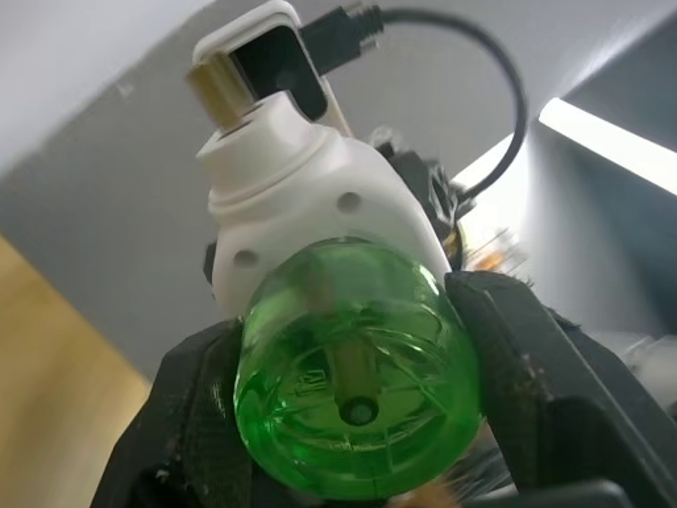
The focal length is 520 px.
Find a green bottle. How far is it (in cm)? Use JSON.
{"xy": [356, 387], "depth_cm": 8.8}
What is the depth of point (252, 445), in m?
0.09
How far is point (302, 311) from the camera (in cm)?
8.9
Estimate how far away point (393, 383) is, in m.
0.09
